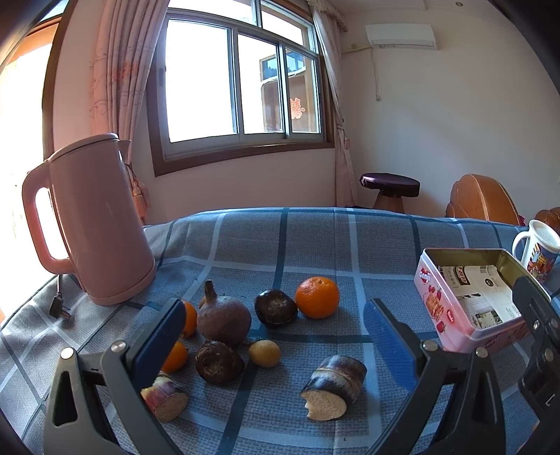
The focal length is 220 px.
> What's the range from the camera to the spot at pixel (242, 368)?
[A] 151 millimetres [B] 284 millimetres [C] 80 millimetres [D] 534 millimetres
A
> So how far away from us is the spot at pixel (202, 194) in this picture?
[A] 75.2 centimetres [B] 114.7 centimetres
B
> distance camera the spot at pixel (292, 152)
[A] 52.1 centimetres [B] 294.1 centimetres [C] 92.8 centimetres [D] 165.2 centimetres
D
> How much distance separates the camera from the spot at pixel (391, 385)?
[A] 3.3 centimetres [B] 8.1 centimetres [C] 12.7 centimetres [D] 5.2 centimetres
C
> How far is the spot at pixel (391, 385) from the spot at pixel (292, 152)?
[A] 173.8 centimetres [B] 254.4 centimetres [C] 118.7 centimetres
A
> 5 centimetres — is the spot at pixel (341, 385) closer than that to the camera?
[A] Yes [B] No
B
